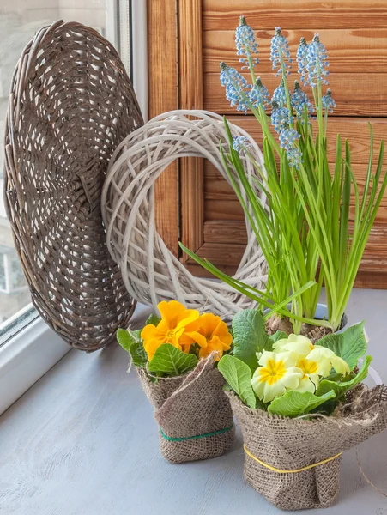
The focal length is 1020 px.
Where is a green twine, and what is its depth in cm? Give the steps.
Position in the image: (196, 436)
Edges: (163, 437), (232, 428)
Span in the image = √((232 - 163)² + (437 - 428)²) = 70 px
Physical span ≈ 7.3 cm
Depth = focal length · physical span / span in the image = 1020 · 7.3 / 70 = 106.4 cm
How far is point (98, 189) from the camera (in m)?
1.349
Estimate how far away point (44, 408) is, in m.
1.217
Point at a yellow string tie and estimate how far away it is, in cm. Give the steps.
Position in the image: (289, 471)
Edges: (247, 455), (341, 455)
Span in the image = 341 - 247 = 94 px
Physical span ≈ 9.1 cm
Depth = focal length · physical span / span in the image = 1020 · 9.1 / 94 = 98.7 cm
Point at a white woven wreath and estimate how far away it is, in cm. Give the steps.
Position in the image: (139, 212)
Edges: (158, 116), (185, 305)
Span in the image = √((185 - 158)² + (305 - 116)²) = 191 px
Physical span ≈ 25.0 cm
Depth = focal length · physical span / span in the image = 1020 · 25.0 / 191 = 133.5 cm
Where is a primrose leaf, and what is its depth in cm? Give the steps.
Position in the image: (298, 402)
Edges: (268, 408), (335, 396)
Span in the image = √((335 - 268)² + (408 - 396)²) = 68 px
Physical span ≈ 6.3 cm
Depth = focal length · physical span / span in the image = 1020 · 6.3 / 68 = 94.5 cm
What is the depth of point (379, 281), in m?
1.689
